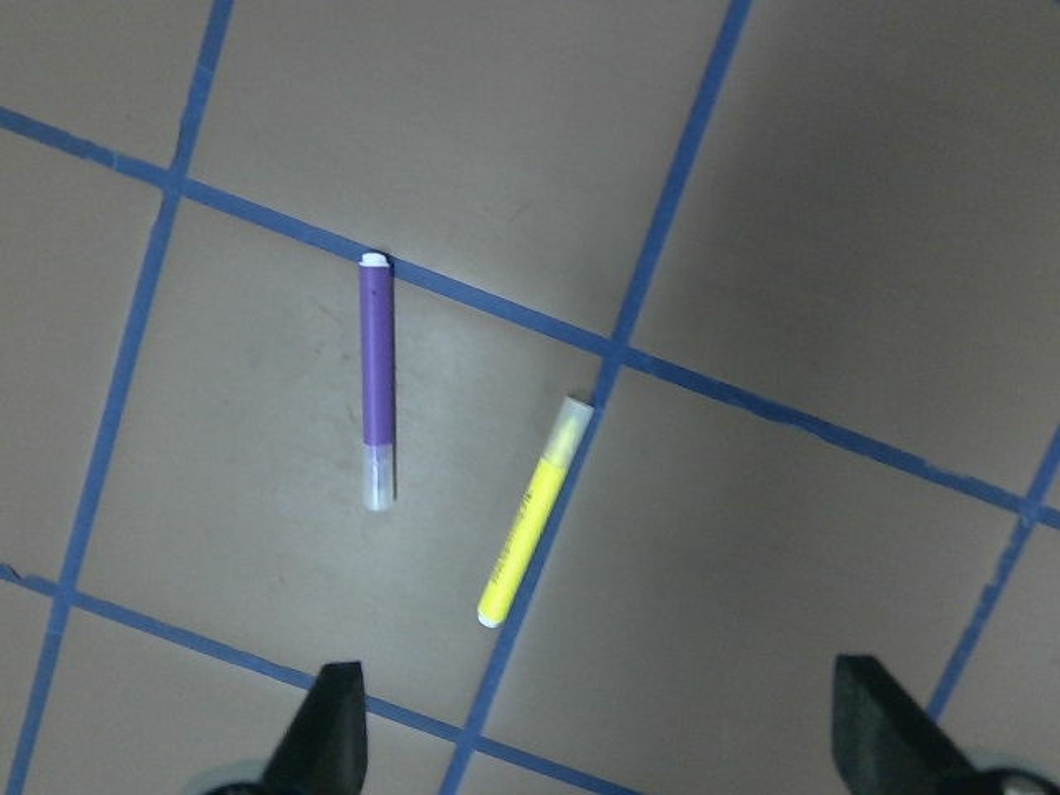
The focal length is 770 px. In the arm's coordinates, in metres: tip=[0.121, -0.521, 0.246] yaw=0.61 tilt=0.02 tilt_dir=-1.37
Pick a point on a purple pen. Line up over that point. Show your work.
Purple pen: pixel (376, 280)
Where the gripper would land: (565, 446)
Gap right in the picture ≈ -0.095 m
Gap up in the picture ≈ 0.088 m
Picture right, in the arm's axes = (cos(yaw), sin(yaw)) = (cos(0.61), sin(0.61)) = (0.820, 0.573)
Picture up, in the arm's axes = (-sin(yaw), cos(yaw)) = (-0.573, 0.820)
Move = gap right · picture right + gap up · picture up = -0.095 · (0.820, 0.573) + 0.088 · (-0.573, 0.820) = (-0.128, 0.018) m
Goal = tip + move = (0.121, -0.521) + (-0.128, 0.018) = (-0.007, -0.503) m
Distance to move = √((-0.128)² + 0.018²) = 0.129 m
Lined up before moving (within 0.02 m)? 0.129 ≥ 0.02, so no
